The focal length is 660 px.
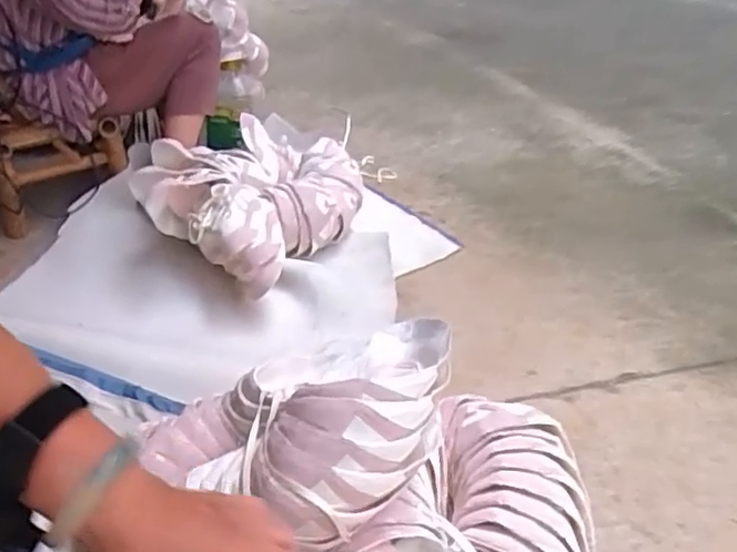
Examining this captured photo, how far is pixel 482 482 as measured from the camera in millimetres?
799

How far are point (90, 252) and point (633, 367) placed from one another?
1.108m

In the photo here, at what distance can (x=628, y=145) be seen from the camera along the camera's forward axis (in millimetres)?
2104

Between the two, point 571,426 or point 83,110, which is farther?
point 83,110

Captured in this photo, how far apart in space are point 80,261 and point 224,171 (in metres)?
0.372

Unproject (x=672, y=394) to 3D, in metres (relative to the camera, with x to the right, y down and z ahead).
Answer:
(0.508, 0.199, 1.153)

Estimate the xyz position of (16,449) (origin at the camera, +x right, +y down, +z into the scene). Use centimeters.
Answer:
(-16.7, 8.2, 30.4)

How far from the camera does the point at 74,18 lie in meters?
1.225

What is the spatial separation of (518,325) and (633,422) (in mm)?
302

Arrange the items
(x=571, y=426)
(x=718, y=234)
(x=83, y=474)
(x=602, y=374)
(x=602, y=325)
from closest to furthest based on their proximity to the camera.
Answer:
1. (x=83, y=474)
2. (x=571, y=426)
3. (x=602, y=374)
4. (x=602, y=325)
5. (x=718, y=234)

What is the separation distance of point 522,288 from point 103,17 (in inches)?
39.08

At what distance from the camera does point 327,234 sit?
137.7cm

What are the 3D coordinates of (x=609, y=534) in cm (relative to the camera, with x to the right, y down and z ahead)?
(31.8, 34.2, 90.1)

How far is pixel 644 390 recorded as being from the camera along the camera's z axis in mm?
1155

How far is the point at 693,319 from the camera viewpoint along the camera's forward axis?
133.1cm

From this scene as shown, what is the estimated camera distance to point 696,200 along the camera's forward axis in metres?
1.788

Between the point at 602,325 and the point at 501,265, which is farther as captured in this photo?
the point at 501,265

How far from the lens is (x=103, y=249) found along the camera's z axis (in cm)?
139.6

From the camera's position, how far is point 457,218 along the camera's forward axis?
1.668 metres

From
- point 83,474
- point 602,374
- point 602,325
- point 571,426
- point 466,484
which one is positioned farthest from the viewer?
point 602,325

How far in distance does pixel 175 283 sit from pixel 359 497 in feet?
2.705

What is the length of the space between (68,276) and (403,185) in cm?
86.0

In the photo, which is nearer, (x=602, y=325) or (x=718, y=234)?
(x=602, y=325)
